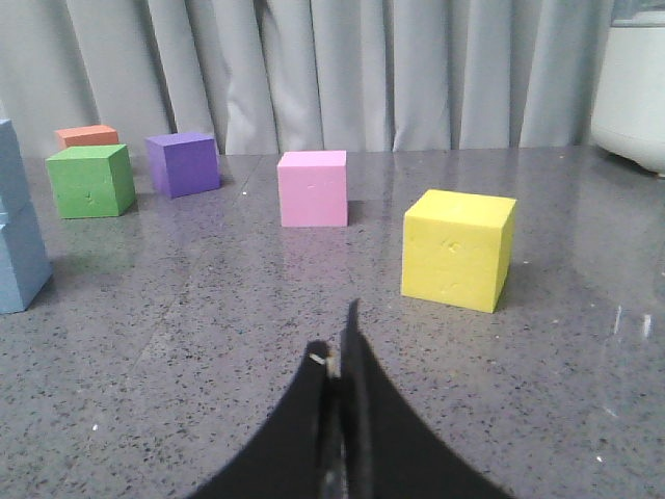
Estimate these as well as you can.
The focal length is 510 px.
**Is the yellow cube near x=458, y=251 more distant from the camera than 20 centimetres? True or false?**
true

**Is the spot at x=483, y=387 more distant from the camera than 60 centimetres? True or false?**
false

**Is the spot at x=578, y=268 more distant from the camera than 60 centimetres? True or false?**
false

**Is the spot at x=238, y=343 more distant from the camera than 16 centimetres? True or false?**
true

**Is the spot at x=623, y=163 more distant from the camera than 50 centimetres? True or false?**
true

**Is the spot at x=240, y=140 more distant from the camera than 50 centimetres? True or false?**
true

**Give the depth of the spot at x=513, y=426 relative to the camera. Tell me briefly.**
Roughly 23.6 centimetres.

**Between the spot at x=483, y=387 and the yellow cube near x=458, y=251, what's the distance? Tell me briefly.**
Around 9.2 centimetres.

